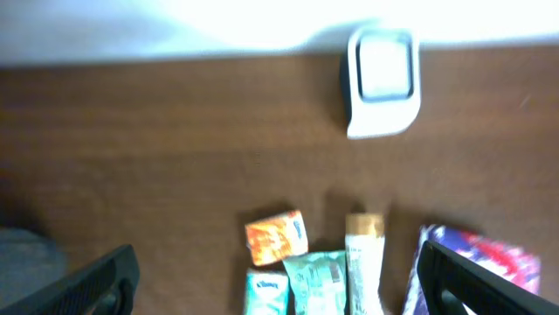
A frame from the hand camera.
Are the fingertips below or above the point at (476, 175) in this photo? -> below
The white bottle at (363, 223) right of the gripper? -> yes
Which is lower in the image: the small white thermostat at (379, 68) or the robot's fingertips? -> the robot's fingertips
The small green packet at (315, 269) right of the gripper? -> yes
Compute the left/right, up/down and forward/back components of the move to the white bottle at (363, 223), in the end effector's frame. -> right by 10.3 centimetres, then down by 15.5 centimetres, then forward by 20.9 centimetres
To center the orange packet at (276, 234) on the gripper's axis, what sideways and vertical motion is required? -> left by 0.6 centimetres, then down by 17.7 centimetres
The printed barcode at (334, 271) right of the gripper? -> yes
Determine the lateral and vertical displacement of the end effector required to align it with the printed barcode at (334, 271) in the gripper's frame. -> right by 6.7 centimetres, then down by 20.7 centimetres
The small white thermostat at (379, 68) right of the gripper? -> yes
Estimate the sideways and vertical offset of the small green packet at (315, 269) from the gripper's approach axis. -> right by 4.3 centimetres, then down by 20.4 centimetres
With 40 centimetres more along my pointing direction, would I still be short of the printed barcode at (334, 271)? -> no
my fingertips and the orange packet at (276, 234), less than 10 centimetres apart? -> no
